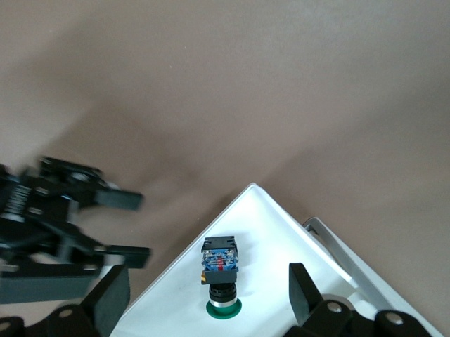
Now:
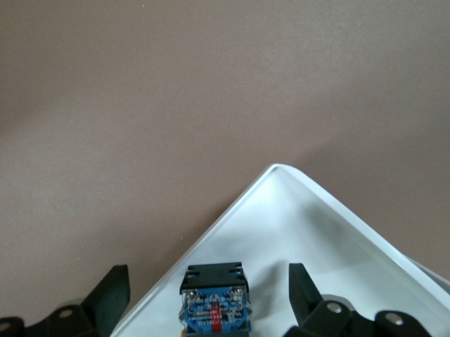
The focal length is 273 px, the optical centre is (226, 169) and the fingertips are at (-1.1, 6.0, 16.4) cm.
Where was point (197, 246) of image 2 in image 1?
[208, 228]
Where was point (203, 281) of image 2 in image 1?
[213, 246]
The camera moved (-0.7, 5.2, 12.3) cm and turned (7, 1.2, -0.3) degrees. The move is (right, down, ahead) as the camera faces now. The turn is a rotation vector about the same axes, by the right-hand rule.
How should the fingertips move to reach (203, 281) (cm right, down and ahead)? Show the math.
Same point in image 1: (213, 246)
Lens distortion: small
With the camera's turn undone = (213, 246) rotated by (-7, -1.2, 0.3) degrees = (206, 284)
Shift in x = 206 − 203 = 3 px, too small to triangulate
Depth ≈ 14.3 cm
Right of the camera = (x − centre x) × depth / focal length = (203 − 226) × 14.3 / 273 = -1.2 cm
Down from the camera = (y − centre y) × depth / focal length = (281 − 169) × 14.3 / 273 = 5.9 cm
From the fingertips = (right, down, depth) − fingertips = (-1.2, 5.9, 14.3) − (-1.1, 6.0, 16.4) = (-0.1, -0.1, -2.1) cm
Between the fingers? yes
